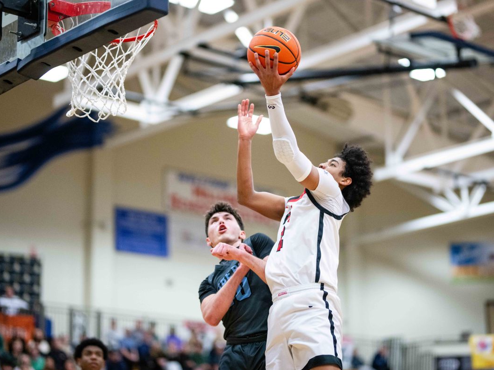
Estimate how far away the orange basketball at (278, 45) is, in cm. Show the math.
Edge pixels: (246, 52), (301, 52)
Physical span ~ 33.1 cm
Apparent span = 301 - 246 = 55 px
Focal length ~ 750 px
Distance from the camera = focal length * physical span / apparent span = 750 * 33.1 / 55 = 451.4 cm
